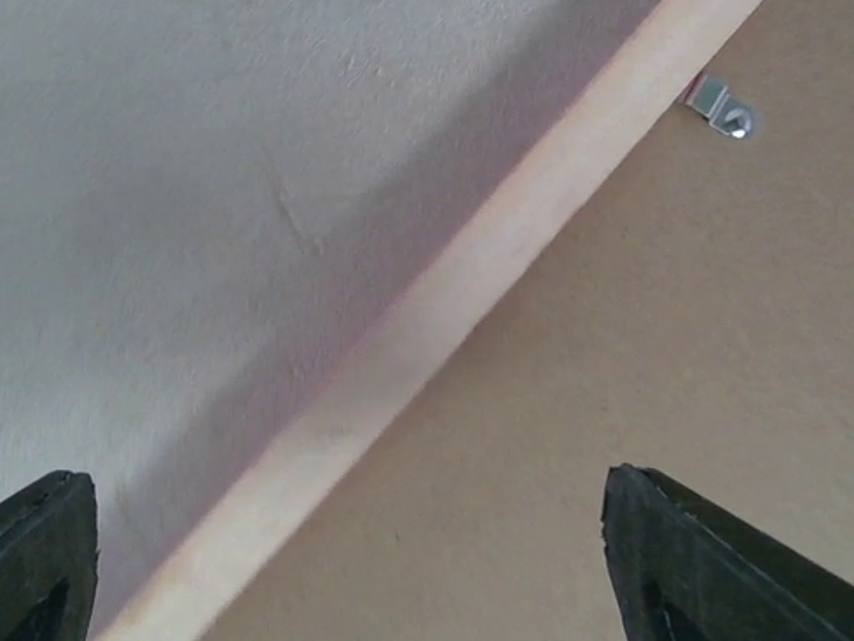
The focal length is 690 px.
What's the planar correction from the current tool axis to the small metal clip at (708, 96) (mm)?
76mm to the right and 42mm up

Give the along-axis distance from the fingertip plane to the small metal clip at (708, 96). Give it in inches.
3.0in

